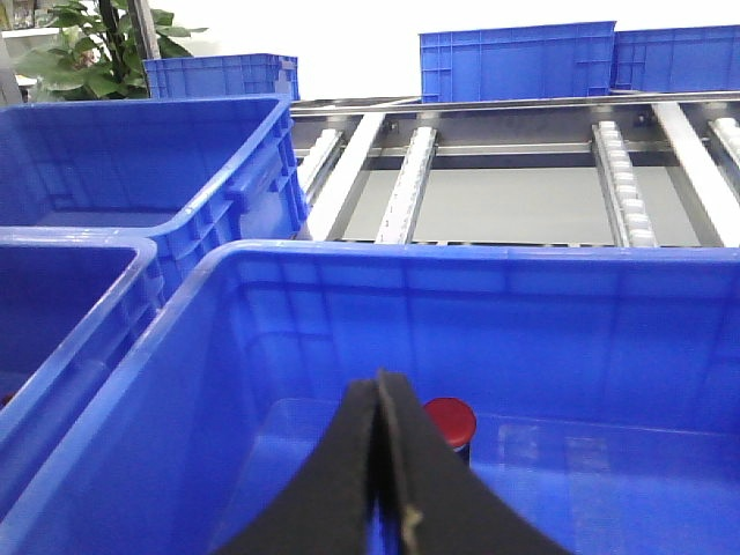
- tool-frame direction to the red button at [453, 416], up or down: down
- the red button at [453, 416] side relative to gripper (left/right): right
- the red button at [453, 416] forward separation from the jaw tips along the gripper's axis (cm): 22.1
